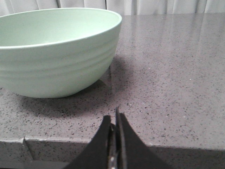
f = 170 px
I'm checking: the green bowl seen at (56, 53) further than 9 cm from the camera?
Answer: yep
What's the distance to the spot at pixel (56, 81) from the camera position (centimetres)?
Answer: From the lens, the spot at pixel (56, 81) is about 18.6 cm away.
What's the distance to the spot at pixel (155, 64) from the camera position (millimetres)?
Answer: The distance between the lens and the spot at pixel (155, 64) is 328 mm.
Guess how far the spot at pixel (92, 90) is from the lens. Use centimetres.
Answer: The estimated depth of the spot at pixel (92, 90) from the camera is 26.2 cm.
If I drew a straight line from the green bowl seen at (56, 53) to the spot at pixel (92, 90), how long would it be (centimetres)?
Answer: The segment joining the green bowl seen at (56, 53) and the spot at pixel (92, 90) has a length of 11.1 cm.
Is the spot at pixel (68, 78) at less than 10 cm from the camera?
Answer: nope
